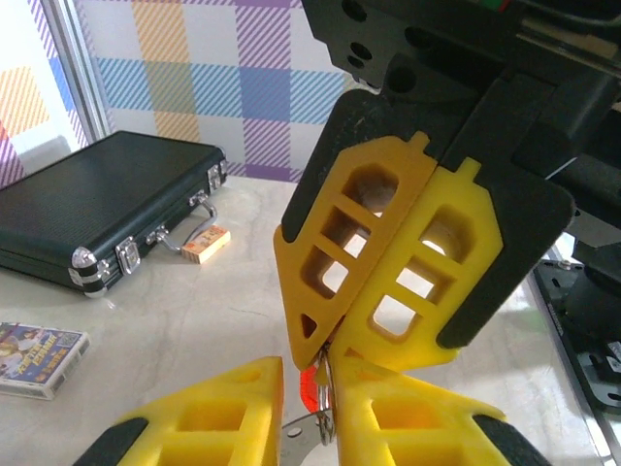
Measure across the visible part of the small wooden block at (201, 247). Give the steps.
True size ~ 6.2 cm
Edge pixels: (187, 258), (226, 230)
Size in pixels = sqrt((226 - 187)**2 + (258 - 230)**2) = 48 px
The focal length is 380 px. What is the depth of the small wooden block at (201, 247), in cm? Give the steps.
Depth = focal length * true size / size in pixels = 380 * 6.2 / 48 = 49.1 cm
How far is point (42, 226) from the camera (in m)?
0.404
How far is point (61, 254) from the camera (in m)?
0.379
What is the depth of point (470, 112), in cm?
7.5
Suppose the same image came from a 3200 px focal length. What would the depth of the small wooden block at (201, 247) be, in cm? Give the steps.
Depth = focal length * true size / size in pixels = 3200 * 6.2 / 48 = 413.3 cm
